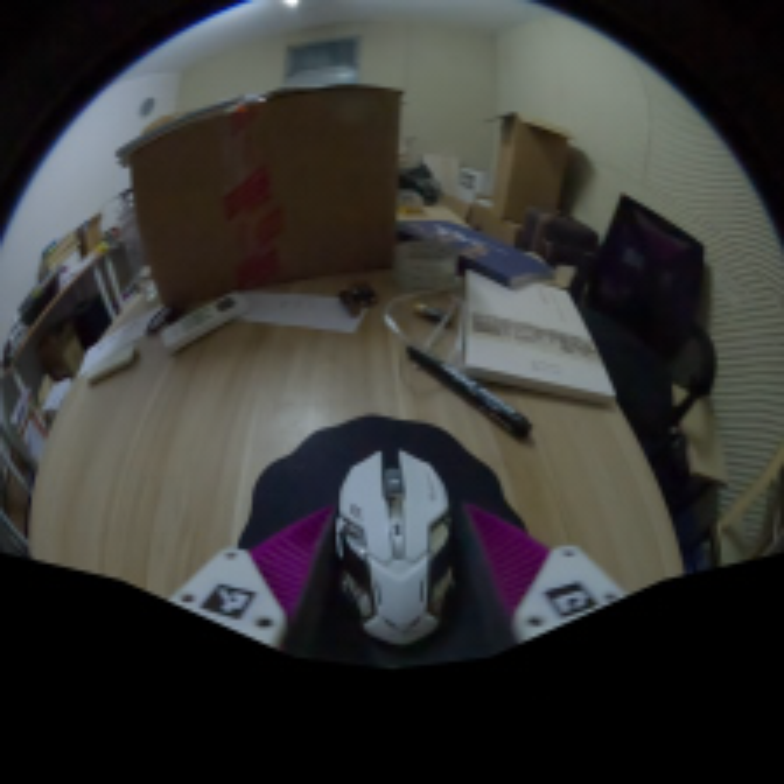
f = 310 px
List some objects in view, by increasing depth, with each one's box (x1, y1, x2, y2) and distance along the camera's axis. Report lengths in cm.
1. black marker pen: [406, 346, 532, 438]; 26.8 cm
2. cardboard box: [119, 84, 402, 308]; 32.0 cm
3. white book: [462, 270, 616, 402]; 32.6 cm
4. white remote control: [161, 294, 245, 354]; 36.1 cm
5. white paper sheet: [242, 290, 364, 332]; 38.5 cm
6. blue book: [399, 220, 553, 290]; 47.5 cm
7. cardboard box: [494, 112, 570, 224]; 133.3 cm
8. cardboard box: [466, 203, 522, 248]; 197.7 cm

